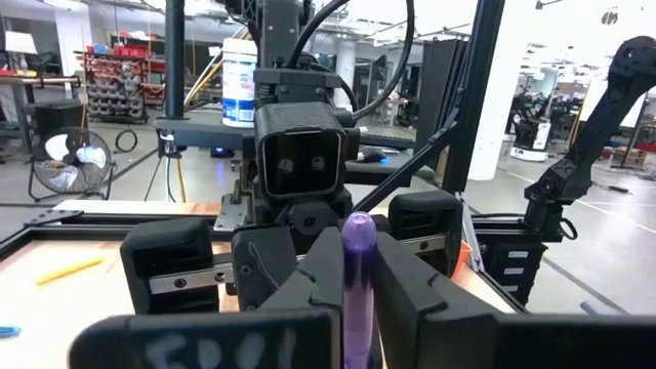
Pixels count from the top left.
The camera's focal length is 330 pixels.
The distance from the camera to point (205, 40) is four hundred twenty centimetres.
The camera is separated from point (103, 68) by four hundred fifty-eight centimetres.
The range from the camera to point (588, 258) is two hundred forty-eight centimetres.
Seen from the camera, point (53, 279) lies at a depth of forty-four centimetres.
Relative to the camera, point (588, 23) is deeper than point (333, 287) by four hundred thirty-three centimetres.
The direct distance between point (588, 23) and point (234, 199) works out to five hundred sixty-six centimetres.
